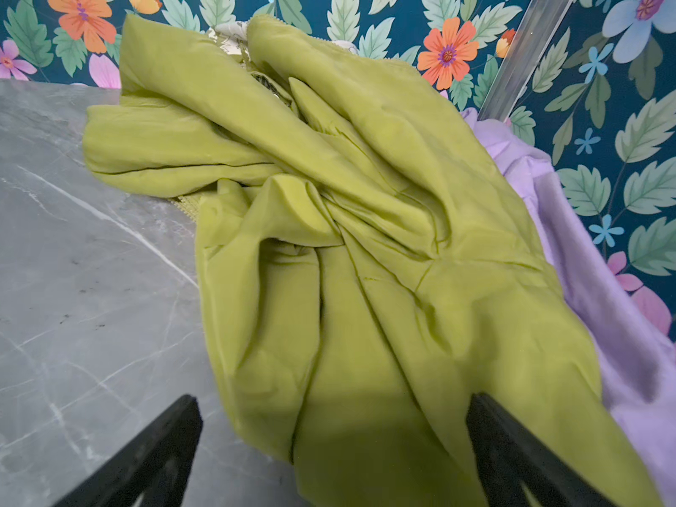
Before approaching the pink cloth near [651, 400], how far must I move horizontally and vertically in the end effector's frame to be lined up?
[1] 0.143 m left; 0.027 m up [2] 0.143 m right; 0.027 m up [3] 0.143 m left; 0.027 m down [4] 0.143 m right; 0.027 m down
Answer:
4
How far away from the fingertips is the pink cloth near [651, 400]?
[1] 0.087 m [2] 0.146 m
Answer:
2
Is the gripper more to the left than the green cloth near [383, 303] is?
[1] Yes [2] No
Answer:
1
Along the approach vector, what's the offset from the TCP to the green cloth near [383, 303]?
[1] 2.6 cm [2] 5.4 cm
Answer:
2
